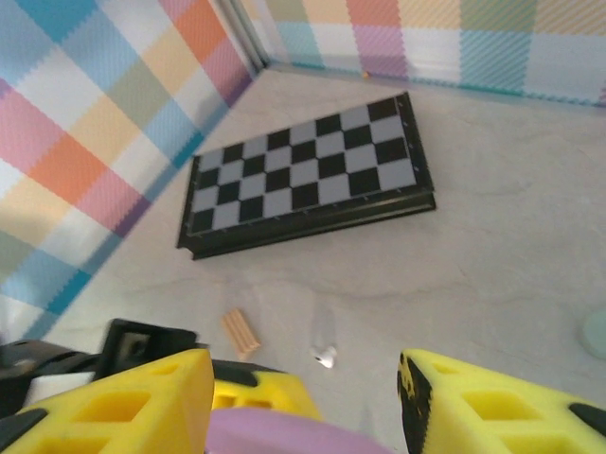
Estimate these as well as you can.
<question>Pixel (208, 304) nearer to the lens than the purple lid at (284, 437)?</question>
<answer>No</answer>
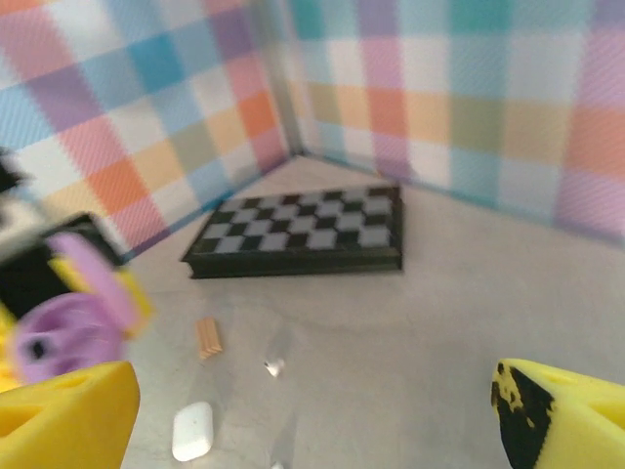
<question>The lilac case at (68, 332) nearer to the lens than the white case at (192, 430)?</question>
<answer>Yes</answer>
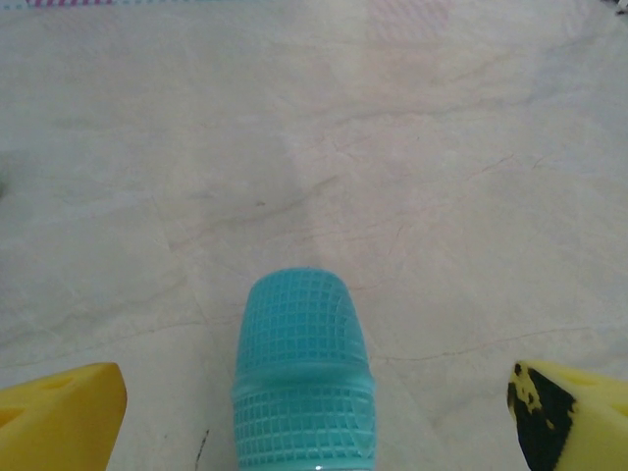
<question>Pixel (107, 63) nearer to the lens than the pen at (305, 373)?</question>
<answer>No</answer>
